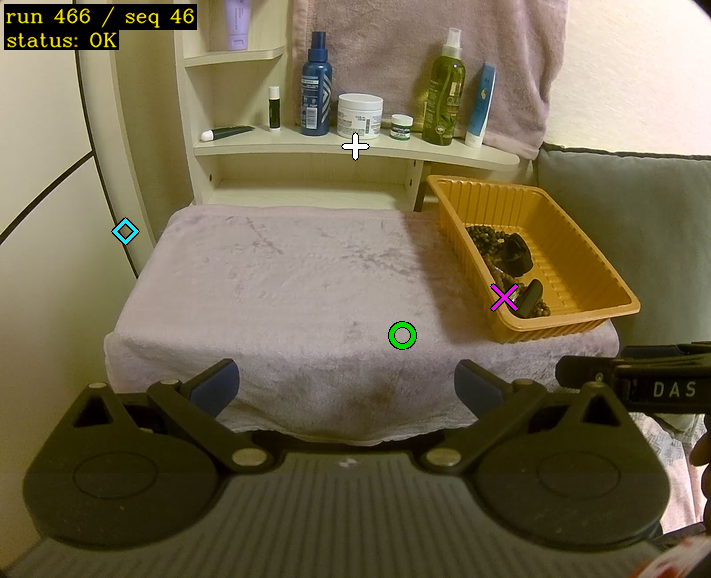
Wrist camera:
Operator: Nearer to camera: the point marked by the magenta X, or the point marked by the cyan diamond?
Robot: point marked by the magenta X
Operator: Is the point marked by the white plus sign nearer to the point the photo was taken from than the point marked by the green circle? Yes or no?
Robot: No.
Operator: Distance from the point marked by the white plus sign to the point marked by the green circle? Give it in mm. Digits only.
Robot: 251
